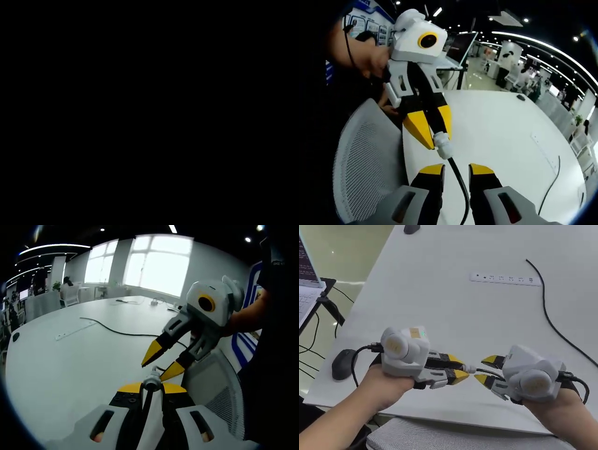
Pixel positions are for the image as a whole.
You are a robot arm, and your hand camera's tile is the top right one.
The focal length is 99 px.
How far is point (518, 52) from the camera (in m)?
3.596
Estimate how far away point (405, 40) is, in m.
0.081
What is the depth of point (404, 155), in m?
0.248
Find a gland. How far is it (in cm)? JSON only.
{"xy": [443, 145], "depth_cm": 10.2}
